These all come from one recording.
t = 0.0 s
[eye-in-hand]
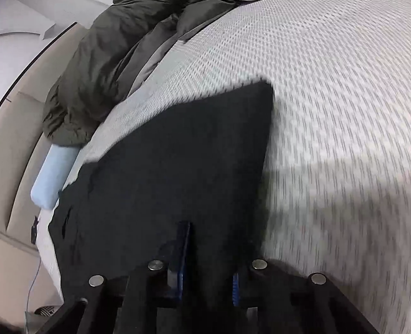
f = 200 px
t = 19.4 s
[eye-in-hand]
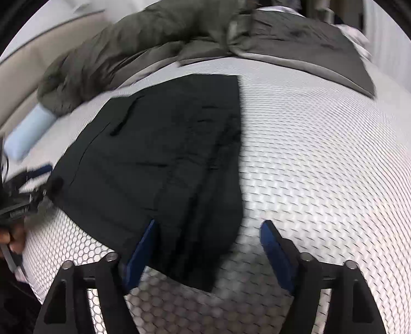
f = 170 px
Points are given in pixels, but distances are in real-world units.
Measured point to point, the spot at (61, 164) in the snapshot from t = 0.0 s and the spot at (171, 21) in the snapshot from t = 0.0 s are 79.4 cm apart.
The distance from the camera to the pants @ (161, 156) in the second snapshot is 17.6 cm.
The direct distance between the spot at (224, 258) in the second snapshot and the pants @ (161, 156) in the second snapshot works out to 11.8 cm.
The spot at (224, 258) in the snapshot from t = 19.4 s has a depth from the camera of 11.9 cm.
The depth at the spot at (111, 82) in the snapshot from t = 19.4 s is 56.3 cm.
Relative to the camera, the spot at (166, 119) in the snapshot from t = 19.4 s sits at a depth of 21.4 cm.
